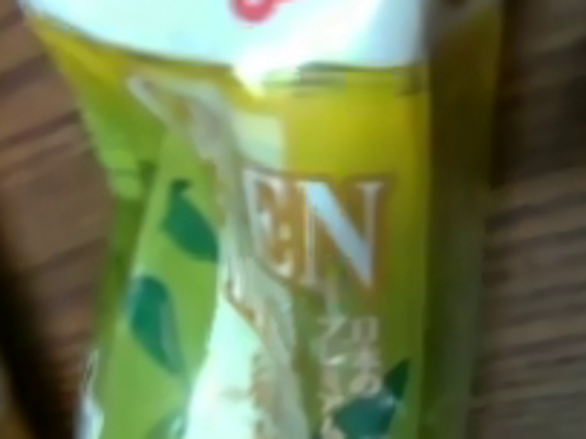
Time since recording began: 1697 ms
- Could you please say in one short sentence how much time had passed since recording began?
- 1697 ms had passed since recording began.
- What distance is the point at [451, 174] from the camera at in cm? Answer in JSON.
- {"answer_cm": 10.3}
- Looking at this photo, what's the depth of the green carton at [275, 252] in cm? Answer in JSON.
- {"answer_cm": 10.2}
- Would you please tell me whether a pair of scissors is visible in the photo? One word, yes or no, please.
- No
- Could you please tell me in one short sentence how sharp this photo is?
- The photo is quite blurry, with soft edges and hard-to-read small text.
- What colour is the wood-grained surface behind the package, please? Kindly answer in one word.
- Brown
